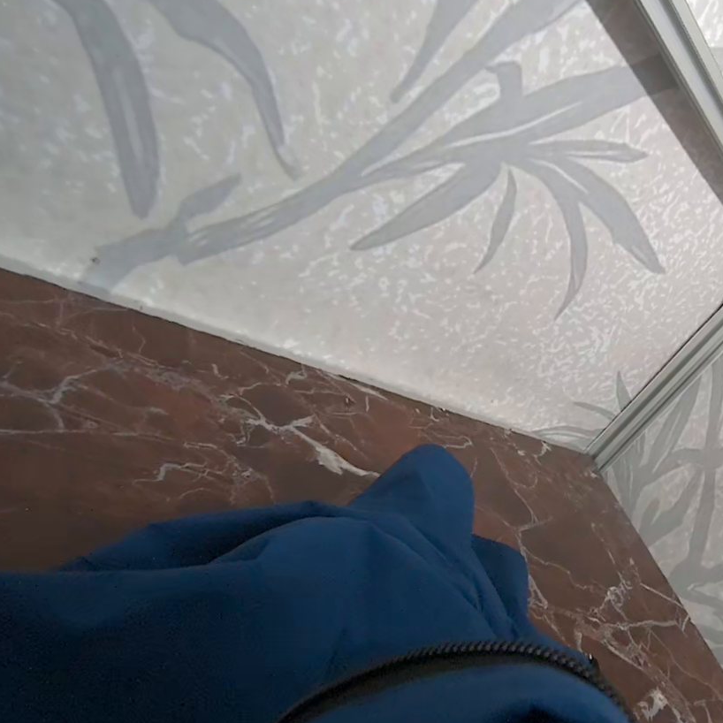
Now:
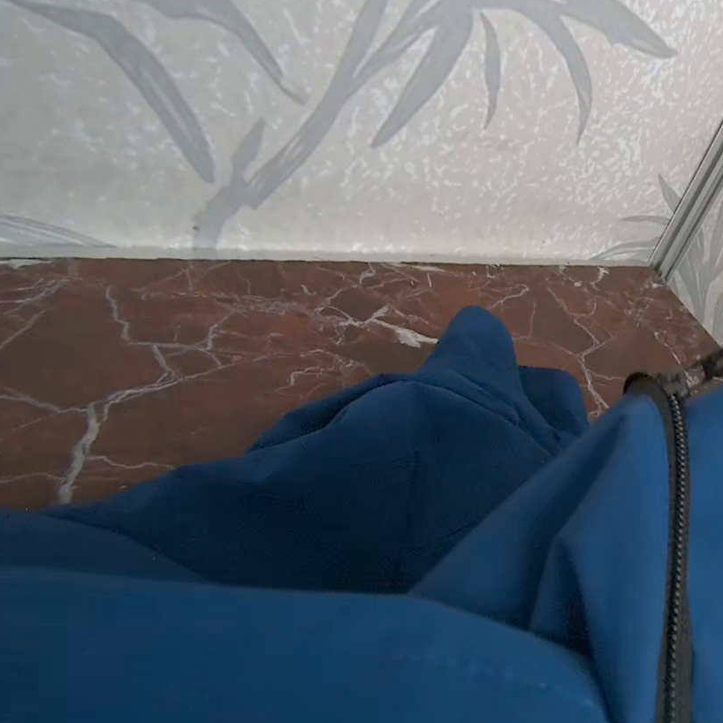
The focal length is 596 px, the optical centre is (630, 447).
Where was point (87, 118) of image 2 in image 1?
[10, 90]
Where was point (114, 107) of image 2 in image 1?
[56, 93]
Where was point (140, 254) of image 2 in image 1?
[1, 263]
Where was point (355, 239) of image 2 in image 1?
[292, 335]
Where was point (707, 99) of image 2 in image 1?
[678, 319]
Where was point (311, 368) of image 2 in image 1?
[193, 464]
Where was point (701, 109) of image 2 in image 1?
[671, 326]
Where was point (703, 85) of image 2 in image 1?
[678, 306]
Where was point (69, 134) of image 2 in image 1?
out of view
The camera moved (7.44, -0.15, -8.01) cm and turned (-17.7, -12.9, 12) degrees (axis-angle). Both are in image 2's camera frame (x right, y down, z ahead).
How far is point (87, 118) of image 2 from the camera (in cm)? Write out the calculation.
In image 1: (10, 90)
Lens distortion: small, but non-square pixels can throw off triangulation
Depth ≈ 41.0 cm
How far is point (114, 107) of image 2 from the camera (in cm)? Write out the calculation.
In image 1: (56, 93)
Lens distortion: small, but non-square pixels can throw off triangulation
Depth ≈ 41.6 cm
